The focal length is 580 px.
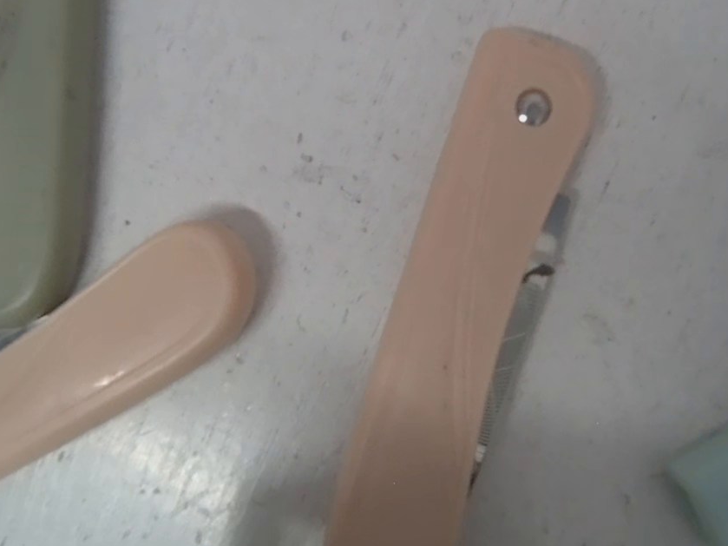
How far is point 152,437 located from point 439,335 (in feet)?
0.19

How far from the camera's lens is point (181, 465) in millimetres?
108

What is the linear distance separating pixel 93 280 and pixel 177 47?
0.04 metres

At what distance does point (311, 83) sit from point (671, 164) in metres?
0.06

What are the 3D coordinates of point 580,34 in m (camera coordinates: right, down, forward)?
(0.038, -0.039, 0.105)

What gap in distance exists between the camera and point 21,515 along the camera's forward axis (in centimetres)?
10.9

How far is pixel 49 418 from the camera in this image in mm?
101

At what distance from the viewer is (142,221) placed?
0.357 feet

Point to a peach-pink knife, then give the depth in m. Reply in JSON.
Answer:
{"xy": [455, 344], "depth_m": 0.099}

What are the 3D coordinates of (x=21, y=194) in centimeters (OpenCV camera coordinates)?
(-6.4, -1.4, 10.3)

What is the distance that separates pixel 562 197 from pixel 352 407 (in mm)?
50

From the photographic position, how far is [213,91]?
108mm

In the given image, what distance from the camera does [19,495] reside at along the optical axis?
0.11 m

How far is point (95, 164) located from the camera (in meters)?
0.11

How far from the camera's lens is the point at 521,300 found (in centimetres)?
10.3
